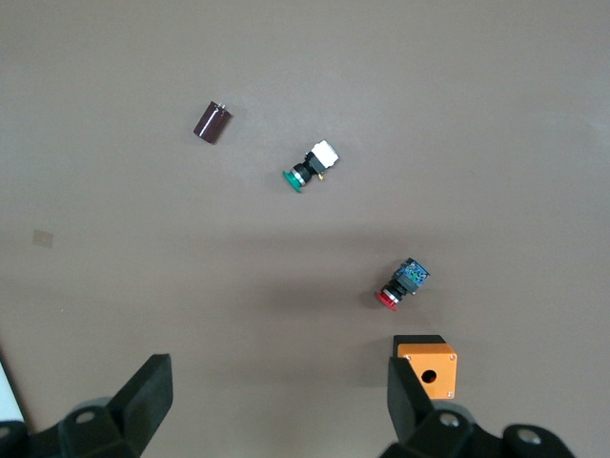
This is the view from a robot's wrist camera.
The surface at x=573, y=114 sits 528 millimetres from the camera.
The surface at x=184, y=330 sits 582 millimetres from the camera.
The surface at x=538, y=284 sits 568 millimetres from the camera.
